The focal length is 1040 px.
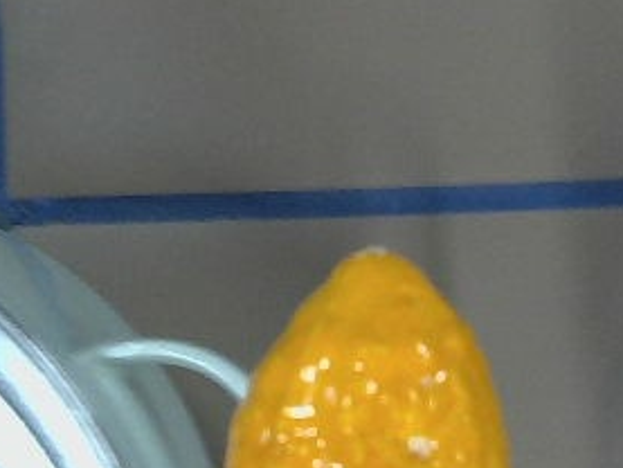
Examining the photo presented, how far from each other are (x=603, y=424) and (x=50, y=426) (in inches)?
8.17

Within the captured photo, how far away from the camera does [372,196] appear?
0.369m

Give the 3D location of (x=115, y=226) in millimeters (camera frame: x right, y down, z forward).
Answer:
(-69, -3, 367)

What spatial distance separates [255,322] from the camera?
36.5 cm

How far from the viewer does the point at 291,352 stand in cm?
14.3

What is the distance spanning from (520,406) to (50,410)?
0.186 m

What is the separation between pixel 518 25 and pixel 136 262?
15.8cm

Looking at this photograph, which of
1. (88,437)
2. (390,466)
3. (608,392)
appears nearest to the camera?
(390,466)

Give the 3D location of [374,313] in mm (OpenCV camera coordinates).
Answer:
(9, 11, 141)

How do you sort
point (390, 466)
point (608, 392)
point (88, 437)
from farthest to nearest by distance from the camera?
point (608, 392)
point (88, 437)
point (390, 466)

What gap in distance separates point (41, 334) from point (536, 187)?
19.7 centimetres

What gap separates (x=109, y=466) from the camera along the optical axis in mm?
235

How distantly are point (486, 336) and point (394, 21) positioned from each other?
0.379ft

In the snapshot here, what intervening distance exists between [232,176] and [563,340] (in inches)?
5.12

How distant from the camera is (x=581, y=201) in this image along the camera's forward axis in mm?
370

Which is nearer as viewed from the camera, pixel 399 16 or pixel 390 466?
pixel 390 466

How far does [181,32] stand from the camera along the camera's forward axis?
37.3 centimetres

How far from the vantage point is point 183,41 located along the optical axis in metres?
0.373

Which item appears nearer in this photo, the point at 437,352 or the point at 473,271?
the point at 437,352

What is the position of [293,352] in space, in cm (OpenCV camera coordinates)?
(-0.2, 1.6, 14.2)

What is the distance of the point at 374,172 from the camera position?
37.0 centimetres

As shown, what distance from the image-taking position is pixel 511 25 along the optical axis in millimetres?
374

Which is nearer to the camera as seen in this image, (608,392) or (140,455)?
(140,455)
